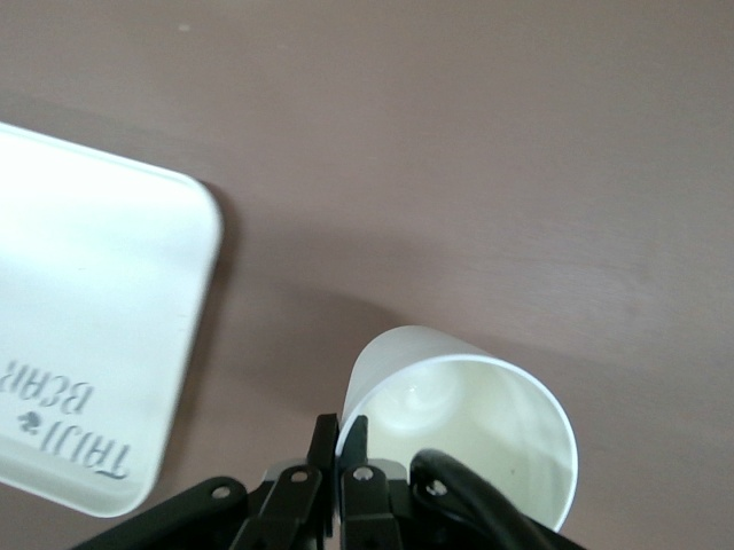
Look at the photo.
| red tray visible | NO |
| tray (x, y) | (92,297) |
